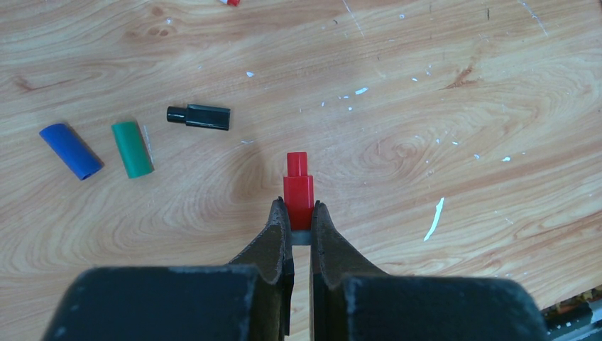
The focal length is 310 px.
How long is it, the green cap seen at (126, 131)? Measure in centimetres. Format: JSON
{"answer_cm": 3.0}
